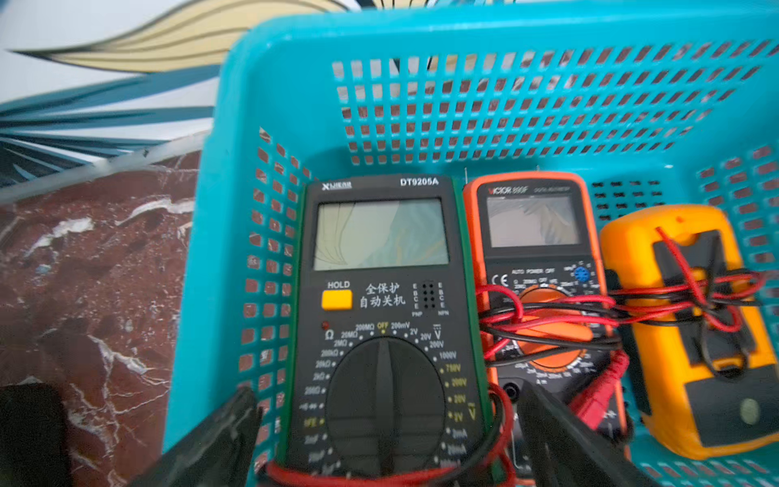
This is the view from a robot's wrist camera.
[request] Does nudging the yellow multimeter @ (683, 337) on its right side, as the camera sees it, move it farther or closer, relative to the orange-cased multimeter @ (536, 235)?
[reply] closer
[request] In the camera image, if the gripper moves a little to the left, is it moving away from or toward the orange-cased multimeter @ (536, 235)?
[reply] away from
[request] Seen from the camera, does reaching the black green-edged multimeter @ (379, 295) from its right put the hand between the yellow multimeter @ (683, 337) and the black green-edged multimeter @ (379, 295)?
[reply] yes
